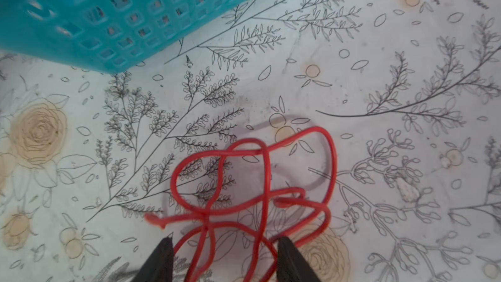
Along the direction of approach, how far does the blue basket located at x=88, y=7 lie ahead of the tips?
1. 6.9 inches 2. 3.4 inches 3. 1.7 inches 4. 0.8 inches
4.
With respect to the gripper, is the blue basket located on the left or on the right?
1. left 2. right
1.
The blue basket: does the gripper go up or down in its camera picture to point straight at it?
1. down 2. up
2.
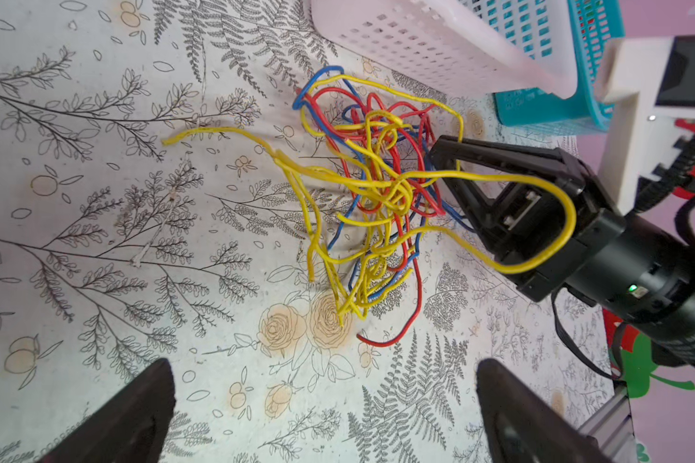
Along the direction of approach, how far does the teal basket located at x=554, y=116 lie ahead of the tips?
1. 11.6 inches 2. 6.4 inches 3. 20.8 inches 4. 3.6 inches
1.
With respect to the gripper, is the teal basket located on the left or on the right?
1. right 2. left
1.
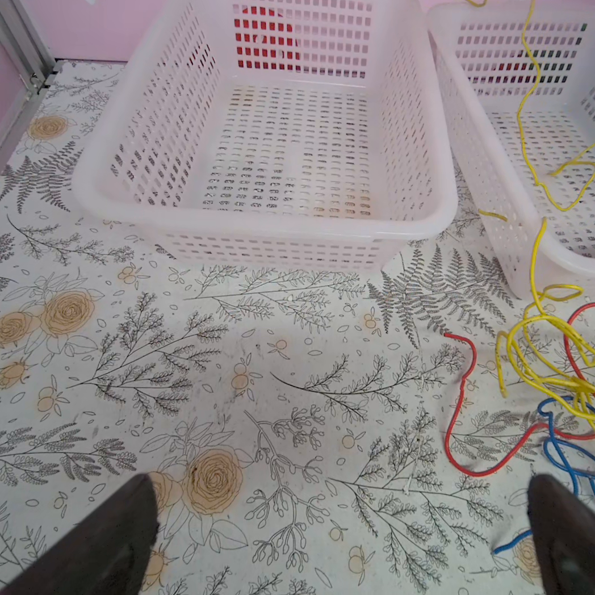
Along the direction of approach, how far does the white basket located at x=268, y=145 lie ahead of the tips?
1. 30.9 inches 2. 62.4 inches 3. 15.3 inches 4. 125.8 inches
3.
With respect to the gripper, is the white basket located at x=268, y=145 located on the left or on the right?
1. left 2. right
1.
